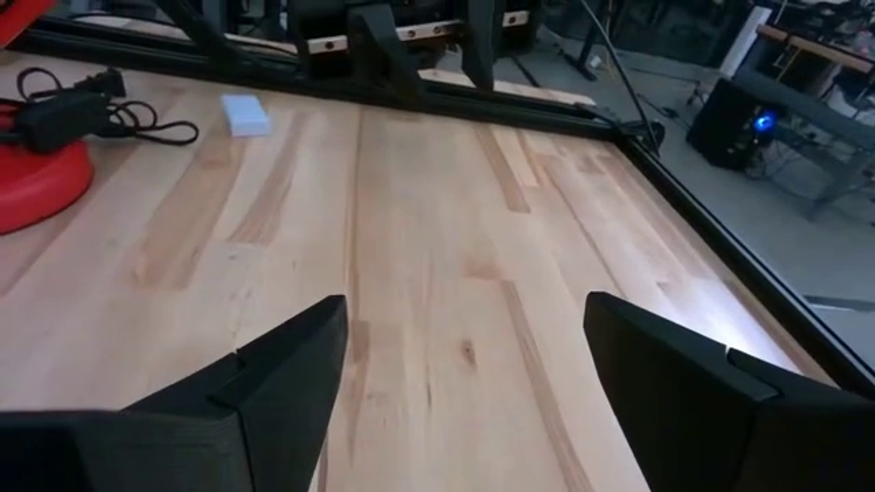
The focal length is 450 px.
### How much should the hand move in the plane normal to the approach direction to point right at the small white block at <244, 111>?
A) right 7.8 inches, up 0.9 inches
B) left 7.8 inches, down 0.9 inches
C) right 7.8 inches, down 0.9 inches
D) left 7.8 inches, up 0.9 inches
D

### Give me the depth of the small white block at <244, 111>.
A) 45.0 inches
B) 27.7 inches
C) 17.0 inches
C

